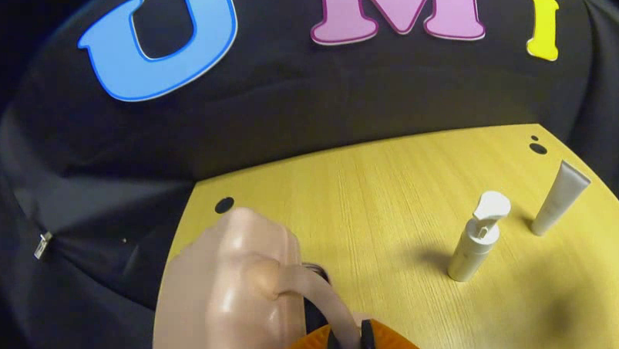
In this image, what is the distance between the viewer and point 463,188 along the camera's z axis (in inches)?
17.34

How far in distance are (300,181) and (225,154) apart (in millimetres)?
203

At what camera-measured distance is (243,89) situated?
1.501 feet

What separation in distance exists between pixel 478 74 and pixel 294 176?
0.510m

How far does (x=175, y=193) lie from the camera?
67.3 cm

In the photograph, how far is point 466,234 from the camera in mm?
237

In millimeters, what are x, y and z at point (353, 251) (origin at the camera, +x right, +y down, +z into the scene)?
(72, 146, 397)

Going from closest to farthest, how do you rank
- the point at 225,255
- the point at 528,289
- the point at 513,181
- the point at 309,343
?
the point at 309,343 → the point at 225,255 → the point at 528,289 → the point at 513,181

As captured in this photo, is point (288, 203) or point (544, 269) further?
point (288, 203)

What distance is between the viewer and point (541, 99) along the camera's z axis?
45.1 centimetres

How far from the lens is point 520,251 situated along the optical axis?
0.293m

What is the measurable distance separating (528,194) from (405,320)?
0.401 metres

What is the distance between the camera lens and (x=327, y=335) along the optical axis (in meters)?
0.105

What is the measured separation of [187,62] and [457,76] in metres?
0.541

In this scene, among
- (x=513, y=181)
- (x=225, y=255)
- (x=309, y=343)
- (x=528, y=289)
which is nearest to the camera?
(x=309, y=343)

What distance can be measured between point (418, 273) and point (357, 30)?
0.481 meters

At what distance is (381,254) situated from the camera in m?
0.379

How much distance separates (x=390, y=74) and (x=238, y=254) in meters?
0.456

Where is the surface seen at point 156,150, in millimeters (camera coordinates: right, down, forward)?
(-393, -86, 544)

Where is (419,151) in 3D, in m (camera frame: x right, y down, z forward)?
(0.261, -0.069, 0.560)

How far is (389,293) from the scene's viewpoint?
0.320m

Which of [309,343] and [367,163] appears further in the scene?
[367,163]
